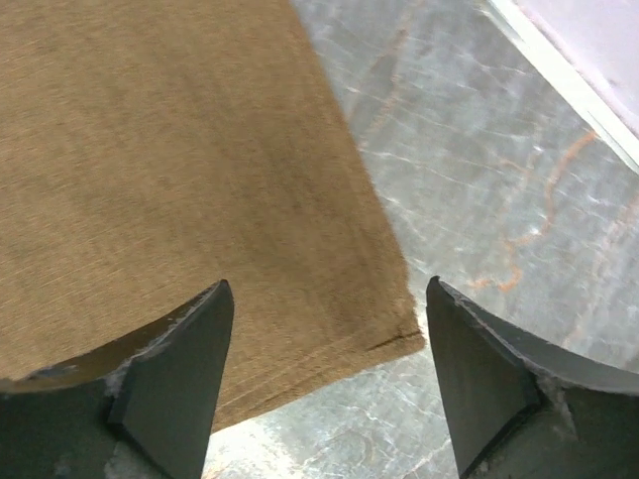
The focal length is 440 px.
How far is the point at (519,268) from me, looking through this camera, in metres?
0.213
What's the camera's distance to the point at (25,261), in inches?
8.0
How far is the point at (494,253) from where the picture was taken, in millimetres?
212
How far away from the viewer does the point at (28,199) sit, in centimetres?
20.3
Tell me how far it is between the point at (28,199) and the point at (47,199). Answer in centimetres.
0.9
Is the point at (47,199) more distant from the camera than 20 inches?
Nope
